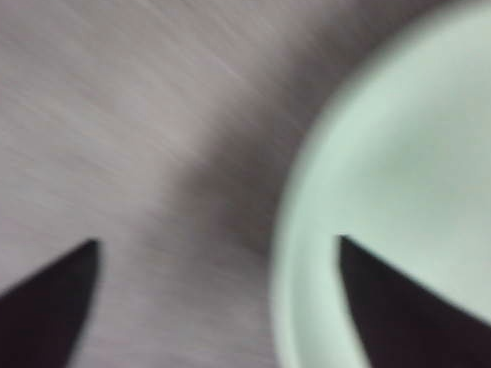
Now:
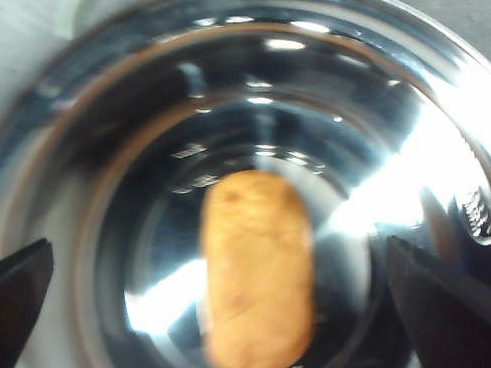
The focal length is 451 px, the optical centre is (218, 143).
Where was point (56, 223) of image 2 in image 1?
out of view
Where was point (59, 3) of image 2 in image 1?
out of view
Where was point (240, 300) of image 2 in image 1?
out of view
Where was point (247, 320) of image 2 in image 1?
out of view
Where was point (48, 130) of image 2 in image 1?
out of view
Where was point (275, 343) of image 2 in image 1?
out of view
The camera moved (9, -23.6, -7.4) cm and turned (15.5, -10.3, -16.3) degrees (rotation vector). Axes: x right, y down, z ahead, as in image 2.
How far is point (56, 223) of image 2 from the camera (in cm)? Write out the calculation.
Match in image 1: out of view, so can't triangulate
Depth ~ 21.4 cm
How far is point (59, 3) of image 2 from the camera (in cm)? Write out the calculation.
Match in image 1: out of view, so can't triangulate
Depth ~ 36.3 cm
